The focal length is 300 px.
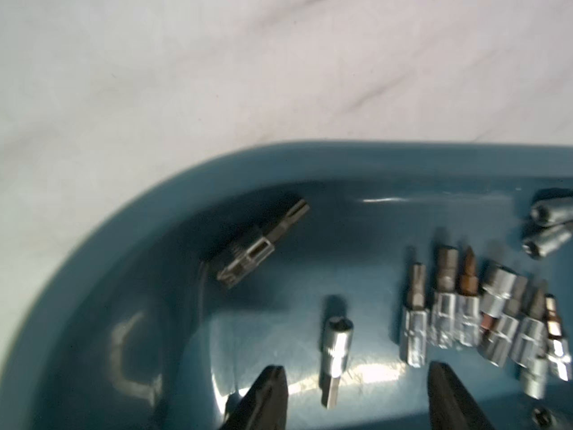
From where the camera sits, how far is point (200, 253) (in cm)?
10.7

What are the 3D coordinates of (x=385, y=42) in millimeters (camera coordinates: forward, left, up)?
(96, -34, 55)

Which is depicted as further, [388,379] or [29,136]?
[388,379]

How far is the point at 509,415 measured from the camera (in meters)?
0.128

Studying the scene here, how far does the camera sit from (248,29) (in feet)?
0.310

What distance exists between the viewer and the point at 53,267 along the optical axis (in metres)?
0.108

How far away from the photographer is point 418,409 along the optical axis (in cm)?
12.5

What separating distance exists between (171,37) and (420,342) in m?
0.131

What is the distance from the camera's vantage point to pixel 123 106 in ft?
0.323

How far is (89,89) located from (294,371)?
4.32 inches

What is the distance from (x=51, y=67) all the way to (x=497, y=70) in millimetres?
143

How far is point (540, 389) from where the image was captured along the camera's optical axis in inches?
4.89

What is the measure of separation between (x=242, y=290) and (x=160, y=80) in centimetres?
6.8

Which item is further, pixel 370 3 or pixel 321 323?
pixel 321 323

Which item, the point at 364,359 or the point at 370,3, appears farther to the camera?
the point at 364,359

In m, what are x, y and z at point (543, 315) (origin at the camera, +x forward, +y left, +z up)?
(0.116, -0.113, -0.042)

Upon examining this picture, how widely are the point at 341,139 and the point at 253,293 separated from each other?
0.195 feet

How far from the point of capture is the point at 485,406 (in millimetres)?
127

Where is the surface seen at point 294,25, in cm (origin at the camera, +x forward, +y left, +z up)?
(9.5, -0.3, 5.6)

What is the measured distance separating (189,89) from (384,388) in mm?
127

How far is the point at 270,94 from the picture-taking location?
9.9cm
